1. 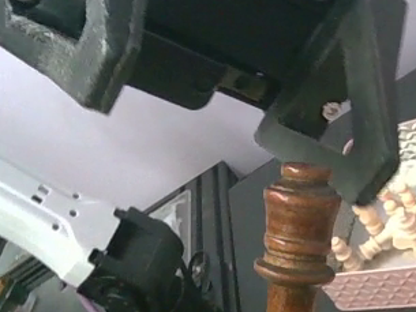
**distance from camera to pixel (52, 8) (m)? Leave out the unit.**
0.146

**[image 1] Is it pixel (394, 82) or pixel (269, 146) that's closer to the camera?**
pixel (394, 82)

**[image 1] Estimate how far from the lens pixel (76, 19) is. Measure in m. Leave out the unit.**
0.146

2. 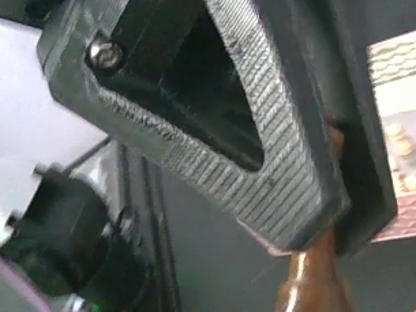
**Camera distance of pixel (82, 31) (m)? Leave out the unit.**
0.122

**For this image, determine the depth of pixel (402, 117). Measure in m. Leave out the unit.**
0.458

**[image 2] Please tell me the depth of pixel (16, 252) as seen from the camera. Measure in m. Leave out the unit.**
0.421

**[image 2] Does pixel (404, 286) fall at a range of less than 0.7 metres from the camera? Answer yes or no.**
yes

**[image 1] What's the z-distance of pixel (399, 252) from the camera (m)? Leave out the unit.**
0.440

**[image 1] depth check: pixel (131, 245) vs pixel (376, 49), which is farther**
pixel (131, 245)

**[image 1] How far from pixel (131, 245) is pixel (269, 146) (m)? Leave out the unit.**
0.310

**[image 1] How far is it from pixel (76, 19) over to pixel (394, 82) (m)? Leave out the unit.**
0.085

